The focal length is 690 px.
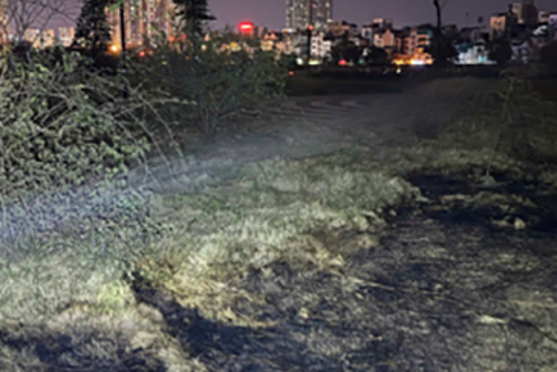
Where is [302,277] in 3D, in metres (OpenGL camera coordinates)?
(0.24, -0.92, -6.93)

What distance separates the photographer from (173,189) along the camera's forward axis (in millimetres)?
10611

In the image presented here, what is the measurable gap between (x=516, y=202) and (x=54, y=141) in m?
7.28

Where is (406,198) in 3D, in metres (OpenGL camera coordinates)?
(2.06, -0.20, -11.26)

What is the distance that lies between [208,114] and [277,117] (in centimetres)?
382

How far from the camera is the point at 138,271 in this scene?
6638 millimetres

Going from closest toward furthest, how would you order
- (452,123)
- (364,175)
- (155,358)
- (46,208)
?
(155,358), (46,208), (364,175), (452,123)

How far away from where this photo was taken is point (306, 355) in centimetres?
516

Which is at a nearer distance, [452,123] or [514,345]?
[514,345]

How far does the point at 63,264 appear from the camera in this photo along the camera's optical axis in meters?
6.47

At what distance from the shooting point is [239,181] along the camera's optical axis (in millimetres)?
11420

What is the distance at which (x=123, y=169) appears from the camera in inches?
272

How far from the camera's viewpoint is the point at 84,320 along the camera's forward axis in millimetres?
5444

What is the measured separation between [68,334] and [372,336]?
7.85 ft

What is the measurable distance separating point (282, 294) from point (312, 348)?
1.19 m

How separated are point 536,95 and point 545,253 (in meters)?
10.6

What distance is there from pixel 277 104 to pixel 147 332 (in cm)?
1369

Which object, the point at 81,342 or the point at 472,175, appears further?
the point at 472,175

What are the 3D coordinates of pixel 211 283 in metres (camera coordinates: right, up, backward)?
(-0.63, -0.93, -6.55)

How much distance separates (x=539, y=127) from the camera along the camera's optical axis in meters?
17.4

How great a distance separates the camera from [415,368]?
4979mm

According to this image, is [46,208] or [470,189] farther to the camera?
[470,189]

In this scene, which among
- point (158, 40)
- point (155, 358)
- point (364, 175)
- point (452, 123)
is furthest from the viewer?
point (452, 123)
